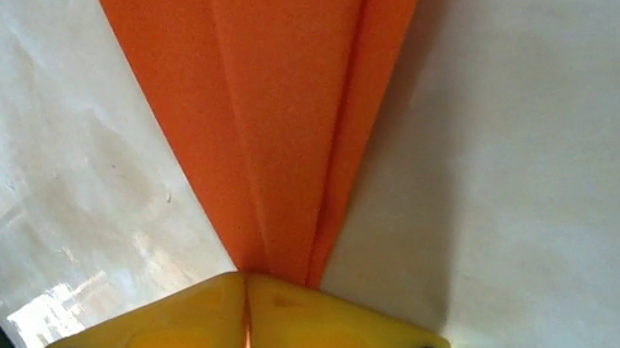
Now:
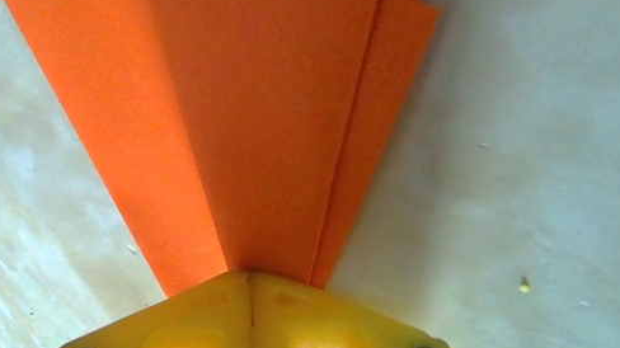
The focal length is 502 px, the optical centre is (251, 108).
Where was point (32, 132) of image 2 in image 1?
[126, 255]
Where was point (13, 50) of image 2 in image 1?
[100, 189]
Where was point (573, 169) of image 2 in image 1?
[560, 303]
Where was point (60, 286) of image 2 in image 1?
out of view
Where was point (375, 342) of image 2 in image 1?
on the gripper
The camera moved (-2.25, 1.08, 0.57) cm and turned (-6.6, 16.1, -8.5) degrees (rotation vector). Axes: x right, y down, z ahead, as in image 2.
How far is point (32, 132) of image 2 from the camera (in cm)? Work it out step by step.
Match in image 1: (126, 255)
Lens distortion: small
Without the rotation = (126, 255) rotated by (6.6, -16.1, 8.5) degrees = (-53, 175)
Shift in x = -53 - 32 = -85 px
Pixels from centre = -53 - 251 = -304 px
Depth = (focal length × move right - pixels from centre × move ahead) / shift = (502 × (-2.25) - (-304) × 0.57) / (-85) = (-1129.5 - (-173.28)) / (-85) = -956.22 / (-85) = 11.2 cm
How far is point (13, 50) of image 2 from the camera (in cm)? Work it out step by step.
Match in image 1: (100, 189)
Lens distortion: small
Without the rotation = (100, 189) rotated by (6.6, -16.1, 8.5) degrees = (-78, 100)
Shift in x = -78 - 13 = -91 px
Pixels from centre = -78 - 251 = -329 px
Depth = (focal length × move right - pixels from centre × move ahead) / shift = (502 × (-2.25) - (-329) × 0.57) / (-91) = (-1129.5 - (-187.53)) / (-91) = -941.97 / (-91) = 10.4 cm
